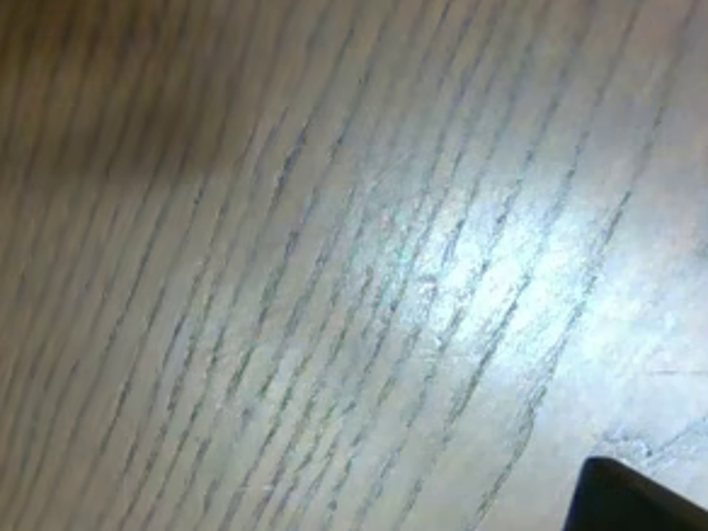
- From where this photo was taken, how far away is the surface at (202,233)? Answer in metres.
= 0.141
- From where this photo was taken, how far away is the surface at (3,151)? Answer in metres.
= 0.124
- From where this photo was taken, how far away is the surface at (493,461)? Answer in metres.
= 0.182
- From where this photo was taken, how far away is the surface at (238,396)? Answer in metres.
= 0.157
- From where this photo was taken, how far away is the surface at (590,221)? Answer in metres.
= 0.165
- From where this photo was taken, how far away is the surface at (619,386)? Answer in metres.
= 0.184
